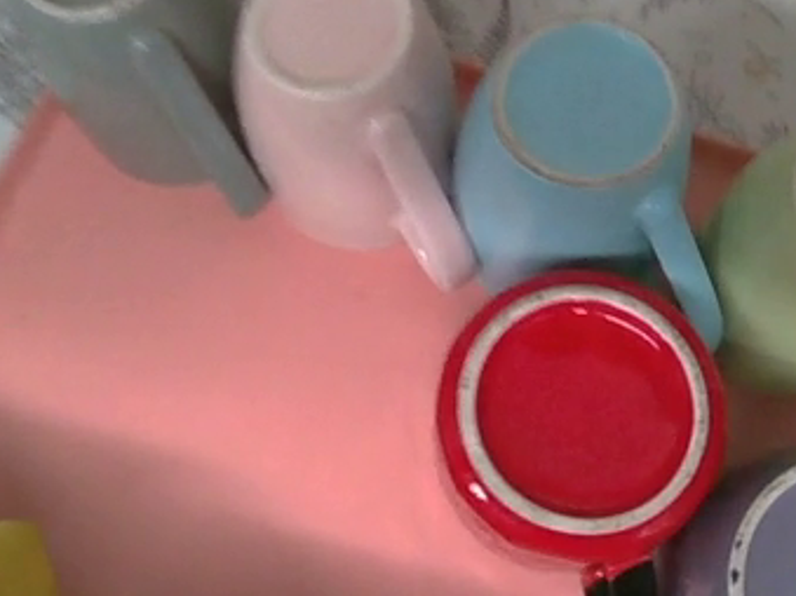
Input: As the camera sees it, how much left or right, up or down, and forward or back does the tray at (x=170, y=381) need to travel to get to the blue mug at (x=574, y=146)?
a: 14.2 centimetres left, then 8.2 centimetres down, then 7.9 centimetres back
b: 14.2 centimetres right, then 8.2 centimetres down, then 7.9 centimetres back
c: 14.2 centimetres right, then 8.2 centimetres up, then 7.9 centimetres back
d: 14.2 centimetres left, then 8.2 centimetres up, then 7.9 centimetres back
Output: c: 14.2 centimetres right, then 8.2 centimetres up, then 7.9 centimetres back
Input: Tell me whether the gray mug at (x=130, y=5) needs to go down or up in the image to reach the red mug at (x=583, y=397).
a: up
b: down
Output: b: down
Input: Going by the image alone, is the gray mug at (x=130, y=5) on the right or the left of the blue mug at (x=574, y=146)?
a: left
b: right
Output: a: left
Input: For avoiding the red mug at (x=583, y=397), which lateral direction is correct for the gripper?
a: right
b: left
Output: b: left
